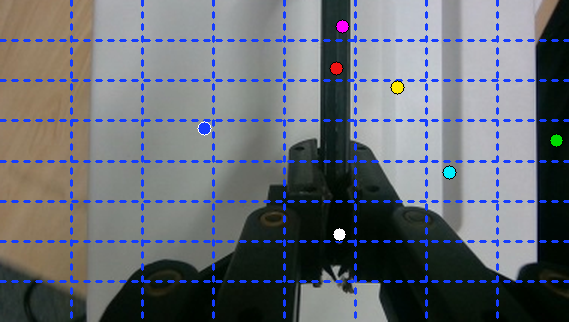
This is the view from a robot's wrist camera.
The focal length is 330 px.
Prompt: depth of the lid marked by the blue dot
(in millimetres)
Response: 177 millimetres

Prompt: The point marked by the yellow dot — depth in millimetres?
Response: 180 millimetres

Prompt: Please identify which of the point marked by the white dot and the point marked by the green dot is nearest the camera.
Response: the point marked by the white dot

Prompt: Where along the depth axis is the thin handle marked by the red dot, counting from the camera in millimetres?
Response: 89 millimetres

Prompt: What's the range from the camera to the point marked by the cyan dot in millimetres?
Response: 183 millimetres

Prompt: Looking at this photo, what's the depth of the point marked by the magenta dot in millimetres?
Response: 88 millimetres

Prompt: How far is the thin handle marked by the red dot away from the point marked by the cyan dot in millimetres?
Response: 129 millimetres

